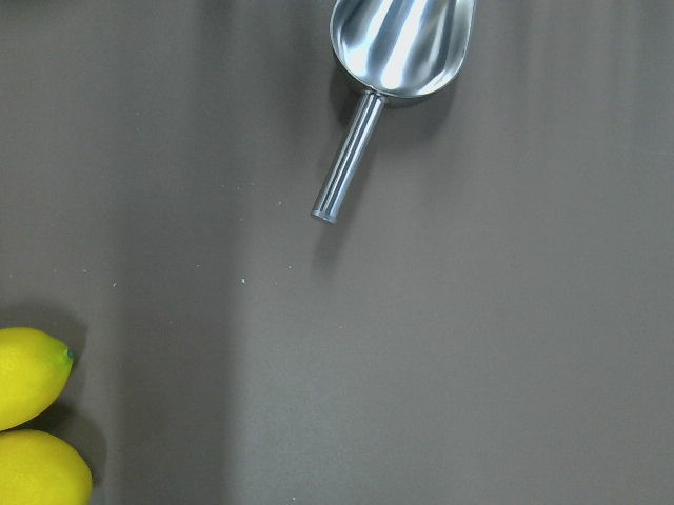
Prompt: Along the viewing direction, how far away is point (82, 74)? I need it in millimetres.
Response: About 369 millimetres.

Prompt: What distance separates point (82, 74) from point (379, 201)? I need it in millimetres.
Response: Estimated: 246 millimetres.

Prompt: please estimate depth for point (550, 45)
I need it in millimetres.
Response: 386 millimetres.

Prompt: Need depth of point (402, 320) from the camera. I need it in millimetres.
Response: 387 millimetres.

